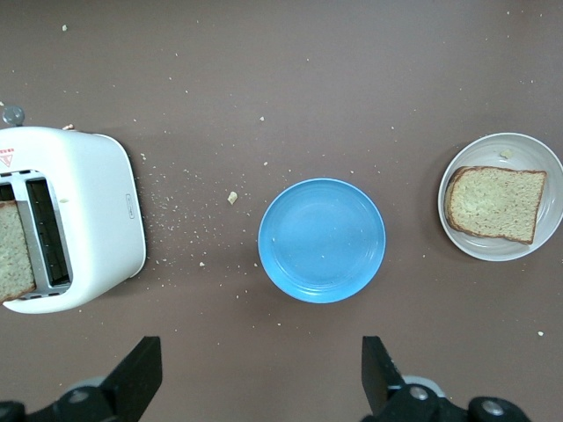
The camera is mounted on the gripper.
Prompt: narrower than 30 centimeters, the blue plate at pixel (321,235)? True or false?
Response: True.

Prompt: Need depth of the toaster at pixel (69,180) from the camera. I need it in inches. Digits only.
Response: 15.2

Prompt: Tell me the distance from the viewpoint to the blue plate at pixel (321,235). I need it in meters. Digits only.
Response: 0.545

